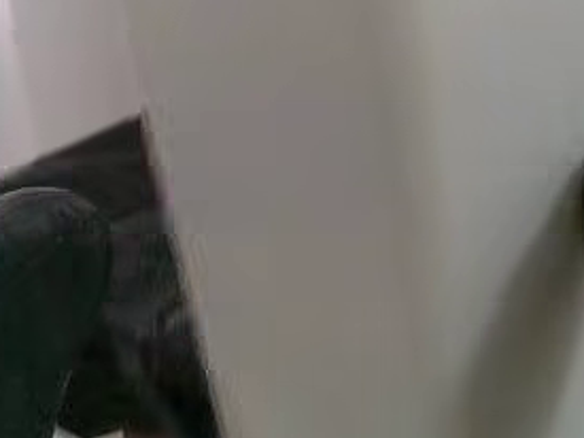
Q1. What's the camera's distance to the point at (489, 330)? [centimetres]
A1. 9.1 centimeters.

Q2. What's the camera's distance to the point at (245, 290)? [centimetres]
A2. 8.6 centimeters.

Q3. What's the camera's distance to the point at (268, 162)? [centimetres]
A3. 7.8 centimeters.

